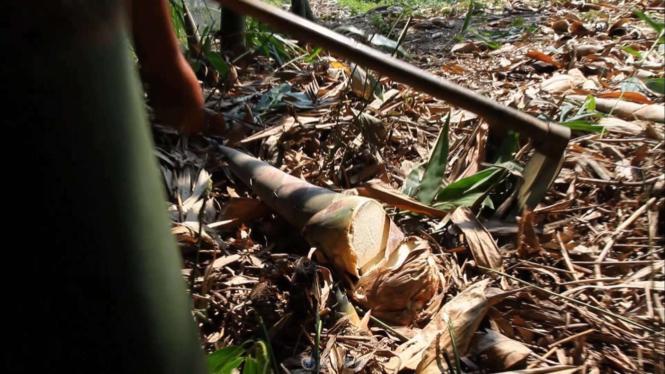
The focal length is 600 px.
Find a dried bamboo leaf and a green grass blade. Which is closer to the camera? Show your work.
Dried bamboo leaf: pixel (440, 333), depth ~ 68.4 cm
Green grass blade: pixel (435, 167), depth ~ 96.1 cm
Compare the depths: 68.4 < 96.1
Closer: dried bamboo leaf
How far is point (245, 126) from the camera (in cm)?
112.5
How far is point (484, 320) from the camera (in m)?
0.720
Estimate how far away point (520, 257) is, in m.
0.820
